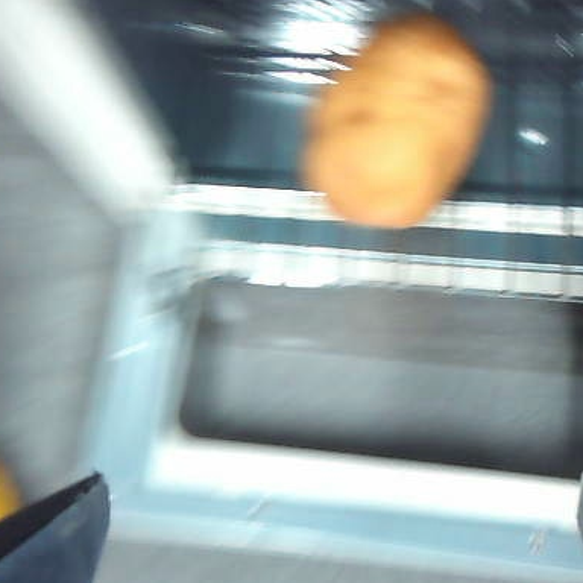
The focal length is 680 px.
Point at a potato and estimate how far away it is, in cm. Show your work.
Position in the image: (393, 129)
Edges: (330, 203), (470, 48)
Size in pixels = √((470 − 330)² + (203 − 48)²) = 209 px
True size ≈ 7.5 cm
Distance from the camera = focal length × true size / size in pixels = 680 × 7.5 / 209 = 24.4 cm
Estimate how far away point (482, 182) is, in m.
0.310
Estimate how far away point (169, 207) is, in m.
0.335
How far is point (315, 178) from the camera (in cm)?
27.1
